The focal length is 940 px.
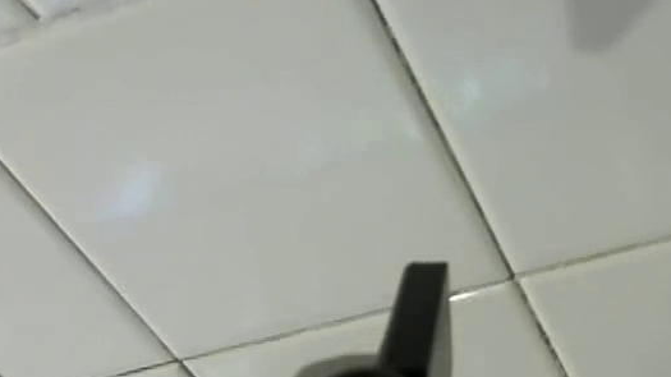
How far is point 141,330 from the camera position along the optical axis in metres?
0.315

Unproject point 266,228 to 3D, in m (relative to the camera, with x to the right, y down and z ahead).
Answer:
(-0.018, 0.011, 0.275)

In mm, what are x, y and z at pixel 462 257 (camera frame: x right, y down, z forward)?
(36, 20, 267)

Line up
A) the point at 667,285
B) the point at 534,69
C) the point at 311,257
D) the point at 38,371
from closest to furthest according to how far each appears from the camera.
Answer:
the point at 534,69, the point at 667,285, the point at 311,257, the point at 38,371

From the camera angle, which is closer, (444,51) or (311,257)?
(444,51)

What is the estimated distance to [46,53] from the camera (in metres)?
0.249

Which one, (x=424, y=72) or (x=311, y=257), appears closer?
(x=424, y=72)

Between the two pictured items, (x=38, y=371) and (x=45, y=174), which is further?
(x=38, y=371)

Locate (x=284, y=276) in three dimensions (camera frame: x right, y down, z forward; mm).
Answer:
(-14, 26, 286)

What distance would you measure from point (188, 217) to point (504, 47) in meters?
0.106

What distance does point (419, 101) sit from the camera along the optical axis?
23.6 cm

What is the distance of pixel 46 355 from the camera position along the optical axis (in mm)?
332

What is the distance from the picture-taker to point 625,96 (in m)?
0.221

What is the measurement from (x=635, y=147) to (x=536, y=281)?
56mm

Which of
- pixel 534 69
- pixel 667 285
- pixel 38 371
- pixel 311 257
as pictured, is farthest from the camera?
pixel 38 371

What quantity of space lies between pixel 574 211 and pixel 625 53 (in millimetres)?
52

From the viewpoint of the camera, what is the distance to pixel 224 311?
0.987ft

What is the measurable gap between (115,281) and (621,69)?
16.6cm

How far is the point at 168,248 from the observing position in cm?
28.7

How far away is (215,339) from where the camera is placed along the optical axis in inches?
12.24

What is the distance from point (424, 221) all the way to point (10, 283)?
5.15 inches

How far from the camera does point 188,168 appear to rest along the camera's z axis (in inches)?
10.43

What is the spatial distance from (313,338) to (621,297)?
0.098 m
